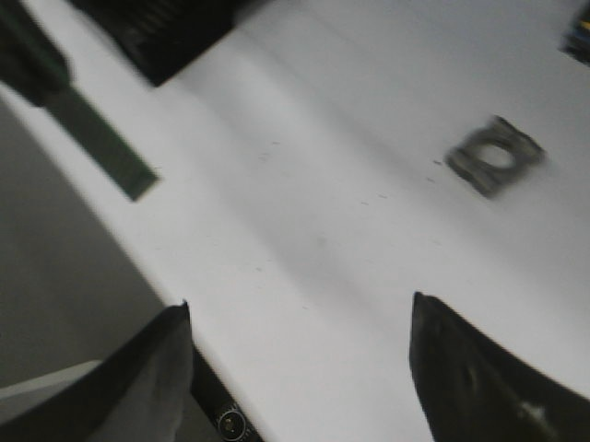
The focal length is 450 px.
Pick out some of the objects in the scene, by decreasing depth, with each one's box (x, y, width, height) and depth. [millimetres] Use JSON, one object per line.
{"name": "dark blue object", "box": [562, 4, 28, 60], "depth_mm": 338}
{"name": "dark green tool", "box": [0, 0, 158, 201], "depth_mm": 134}

